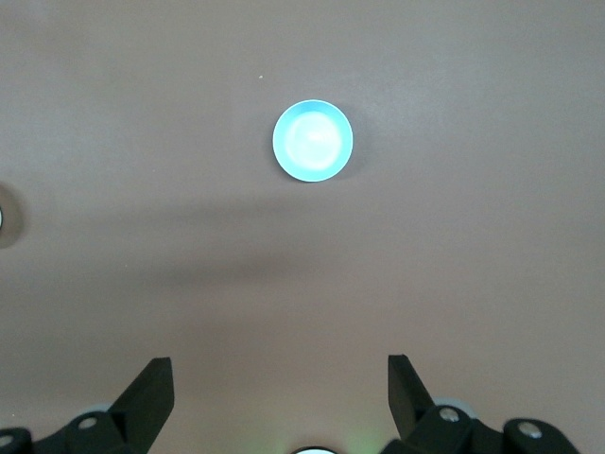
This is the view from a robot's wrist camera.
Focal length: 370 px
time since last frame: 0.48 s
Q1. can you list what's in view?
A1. a round light blue dish, black gripper fingers, a plain greyish surface, and bits of round objects at the edges

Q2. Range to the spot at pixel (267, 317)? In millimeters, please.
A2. The depth is 648 millimetres.

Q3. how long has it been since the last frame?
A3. it's been 0.48 s since the last frame.

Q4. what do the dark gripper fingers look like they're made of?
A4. they look like black plastic or painted metal, with shiny metal screws in them.

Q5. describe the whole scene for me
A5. a wrist or gripper camera is looking at a plain, slightly shiny greyish surface with a round light blue dish on it. two black gripper fingers poke in from the bottom corners. parts of other round things just show at the left and bottom edges.

